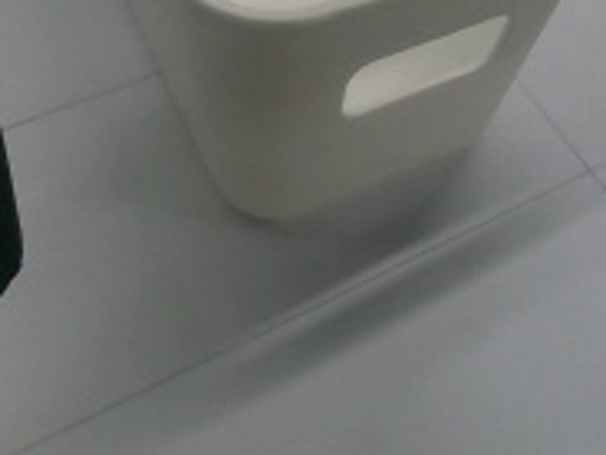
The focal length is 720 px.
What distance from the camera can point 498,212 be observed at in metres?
0.211

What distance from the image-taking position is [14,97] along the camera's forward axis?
224 mm

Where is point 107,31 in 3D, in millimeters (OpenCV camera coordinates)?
(-65, -66, 237)

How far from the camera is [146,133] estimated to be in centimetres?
22.0

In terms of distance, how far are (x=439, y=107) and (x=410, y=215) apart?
41 millimetres

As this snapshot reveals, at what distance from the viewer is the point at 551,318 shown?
0.198 metres

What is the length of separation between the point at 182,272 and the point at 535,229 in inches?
4.05

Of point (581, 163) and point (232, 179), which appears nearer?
point (232, 179)

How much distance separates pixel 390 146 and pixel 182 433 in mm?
90

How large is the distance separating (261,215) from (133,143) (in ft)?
0.164

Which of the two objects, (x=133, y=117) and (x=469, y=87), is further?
(x=133, y=117)

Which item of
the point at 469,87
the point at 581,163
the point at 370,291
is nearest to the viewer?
the point at 469,87

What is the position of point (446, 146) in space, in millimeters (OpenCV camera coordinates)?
(42, -24, 206)

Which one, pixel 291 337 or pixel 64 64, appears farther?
pixel 64 64

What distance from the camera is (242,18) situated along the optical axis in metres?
0.119

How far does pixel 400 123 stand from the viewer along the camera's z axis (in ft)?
0.579

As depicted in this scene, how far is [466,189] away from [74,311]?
0.117m

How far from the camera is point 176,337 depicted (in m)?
0.192

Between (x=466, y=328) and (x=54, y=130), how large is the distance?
0.136 m

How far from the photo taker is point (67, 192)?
0.691 ft

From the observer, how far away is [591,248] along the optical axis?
207 millimetres

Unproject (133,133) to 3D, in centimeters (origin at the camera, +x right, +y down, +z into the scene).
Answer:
(-5.2, -2.9, 22.0)

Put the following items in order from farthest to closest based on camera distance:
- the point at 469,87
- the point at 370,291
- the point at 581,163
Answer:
the point at 581,163 → the point at 370,291 → the point at 469,87
